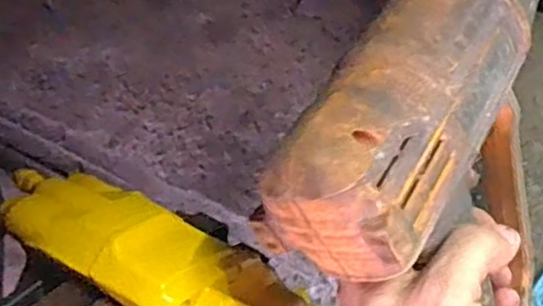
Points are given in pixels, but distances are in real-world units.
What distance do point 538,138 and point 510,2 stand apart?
0.669 m

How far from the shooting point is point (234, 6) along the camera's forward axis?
1.126m

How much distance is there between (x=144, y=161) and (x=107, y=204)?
2.225 feet

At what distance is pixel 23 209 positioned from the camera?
331 millimetres

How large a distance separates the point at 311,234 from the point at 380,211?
0.036 meters

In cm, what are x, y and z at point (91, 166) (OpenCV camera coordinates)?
(-25.8, 2.2, 101.7)

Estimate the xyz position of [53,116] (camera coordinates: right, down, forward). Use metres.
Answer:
(-0.329, -0.053, 1.082)

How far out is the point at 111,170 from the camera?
1.007m

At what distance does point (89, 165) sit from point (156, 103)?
5.39 inches

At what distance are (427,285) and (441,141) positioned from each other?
6.2 cm

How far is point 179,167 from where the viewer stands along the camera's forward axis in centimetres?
99.1

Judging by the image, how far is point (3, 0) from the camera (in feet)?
4.030

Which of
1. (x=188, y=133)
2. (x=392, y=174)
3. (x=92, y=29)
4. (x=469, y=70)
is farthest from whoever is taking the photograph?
(x=92, y=29)

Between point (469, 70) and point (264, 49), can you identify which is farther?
point (264, 49)

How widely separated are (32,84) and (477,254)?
0.978 m

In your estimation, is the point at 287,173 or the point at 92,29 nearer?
the point at 287,173

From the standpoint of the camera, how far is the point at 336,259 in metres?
0.266

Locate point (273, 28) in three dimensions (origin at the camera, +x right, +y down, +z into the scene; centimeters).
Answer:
(0.7, -19.4, 108.8)

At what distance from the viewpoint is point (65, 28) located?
1.177 m

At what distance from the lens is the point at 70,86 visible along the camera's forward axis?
1113 millimetres

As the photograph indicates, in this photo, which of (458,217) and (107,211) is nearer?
(458,217)

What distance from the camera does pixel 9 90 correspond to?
1.124m

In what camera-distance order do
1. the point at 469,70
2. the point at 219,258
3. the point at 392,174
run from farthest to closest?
1. the point at 219,258
2. the point at 469,70
3. the point at 392,174
